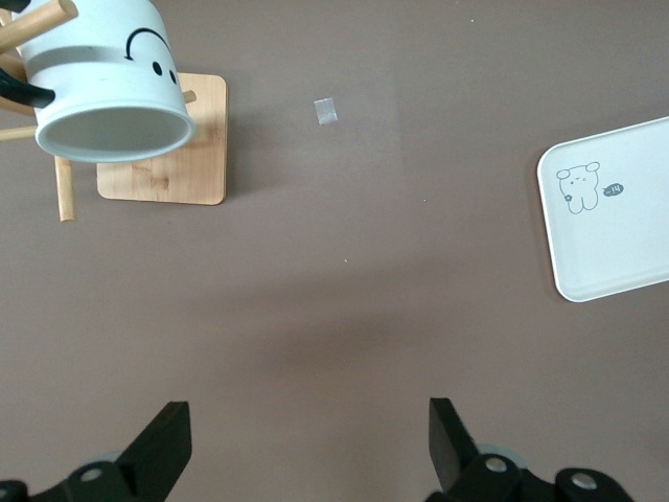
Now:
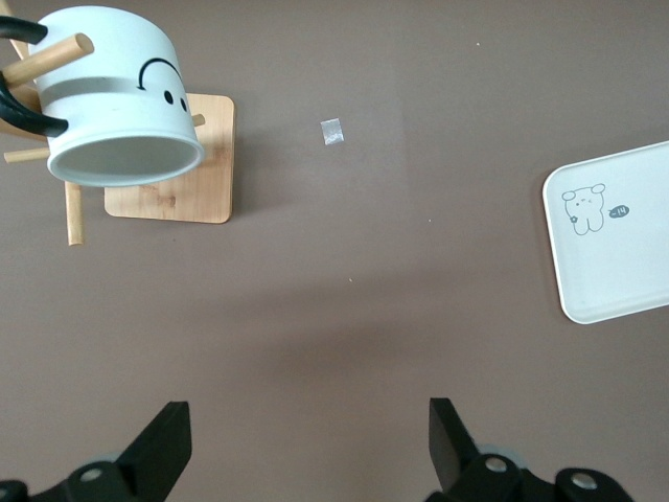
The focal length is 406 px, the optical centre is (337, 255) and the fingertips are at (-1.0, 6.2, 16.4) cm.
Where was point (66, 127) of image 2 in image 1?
[53, 97]
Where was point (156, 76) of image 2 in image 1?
[143, 46]
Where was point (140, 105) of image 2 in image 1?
[128, 75]
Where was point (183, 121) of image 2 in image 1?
[173, 93]
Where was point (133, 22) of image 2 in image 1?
out of view
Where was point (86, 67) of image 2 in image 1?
[72, 35]
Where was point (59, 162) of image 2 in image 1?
[46, 135]
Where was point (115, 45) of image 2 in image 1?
[101, 12]
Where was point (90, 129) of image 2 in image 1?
[77, 99]
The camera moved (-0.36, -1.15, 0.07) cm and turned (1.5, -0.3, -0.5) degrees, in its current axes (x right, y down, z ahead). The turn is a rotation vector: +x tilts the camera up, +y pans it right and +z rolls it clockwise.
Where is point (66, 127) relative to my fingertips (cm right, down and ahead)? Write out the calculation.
Match in image 1: (53, 97)
Lens distortion: small
Without the rotation = (53, 97) rotated by (-1.5, 0.3, 0.5) degrees = (60, 107)
Parallax in y = 107 - 127 = -20 px
Pixels from centre = 107 - 255 = -148 px
Depth = (focal length * move down - pixels from centre * move ahead) / parallax = (406 * (-1.15) - (-148) * 0.07) / (-20) = (-466.9 - (-10.36)) / (-20) = -456.54 / (-20) = 22.8 cm
Right of the camera ~ -15.4 cm
Down from the camera ~ -7.3 cm
Offset = (right, down, depth) - fingertips = (-15.4, -7.3, 22.8) - (-1.0, 6.2, 16.4) = (-14.4, -13.5, 6.4) cm
Would the fingertips close on that exact spot? no
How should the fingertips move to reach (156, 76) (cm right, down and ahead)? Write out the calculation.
Match in image 1: (143, 46)
Lens distortion: small
Without the rotation = (143, 46) rotated by (-1.5, 0.3, 0.5) degrees = (150, 58)
Parallax in y = 58 - 76 = -18 px
Pixels from centre = 58 - 255 = -197 px
Depth = (focal length * move down - pixels from centre * move ahead) / parallax = (406 * (-1.15) - (-197) * 0.07) / (-18) = (-466.9 - (-13.79)) / (-18) = -453.11 / (-18) = 25.2 cm
Right of the camera ~ -11.4 cm
Down from the camera ~ -11.2 cm
Offset = (right, down, depth) - fingertips = (-11.4, -11.2, 25.2) - (-1.0, 6.2, 16.4) = (-10.4, -17.4, 8.8) cm
Would the fingertips close on that exact spot? no
